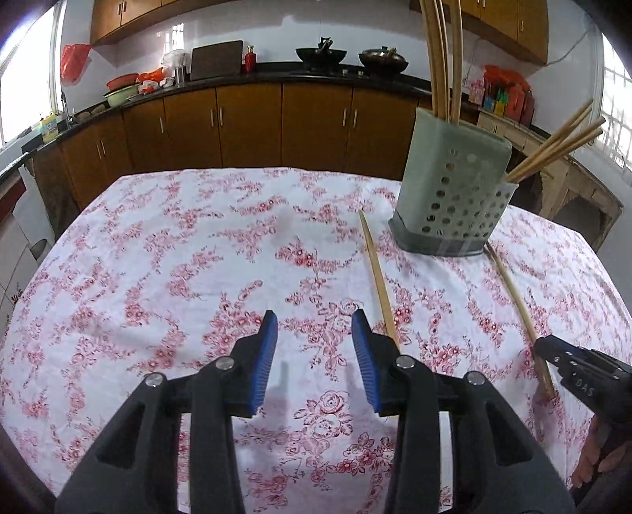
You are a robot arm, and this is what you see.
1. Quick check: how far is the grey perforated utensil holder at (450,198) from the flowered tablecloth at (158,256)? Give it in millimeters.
about 303 millimeters
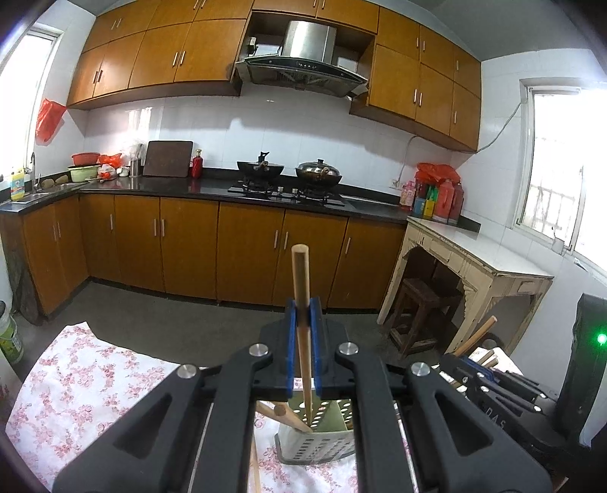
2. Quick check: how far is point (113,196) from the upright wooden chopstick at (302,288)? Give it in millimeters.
about 1608 millimeters
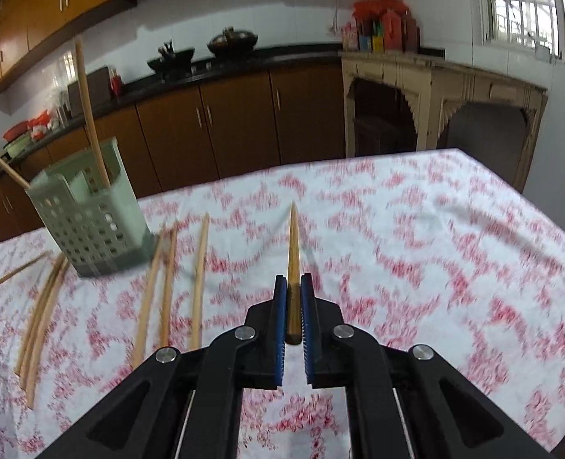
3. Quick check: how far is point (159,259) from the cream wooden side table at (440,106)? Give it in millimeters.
about 807 millimeters
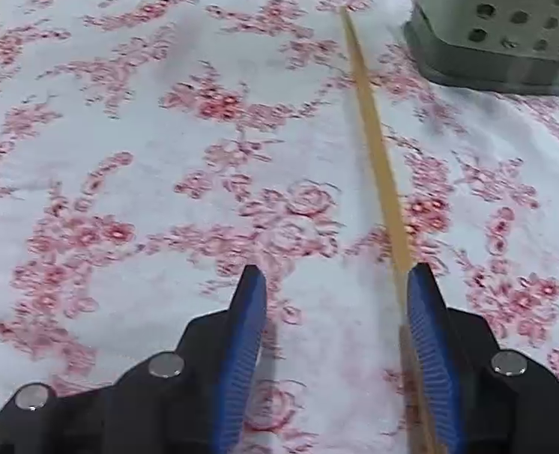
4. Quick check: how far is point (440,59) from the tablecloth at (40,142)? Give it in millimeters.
about 201 millimeters
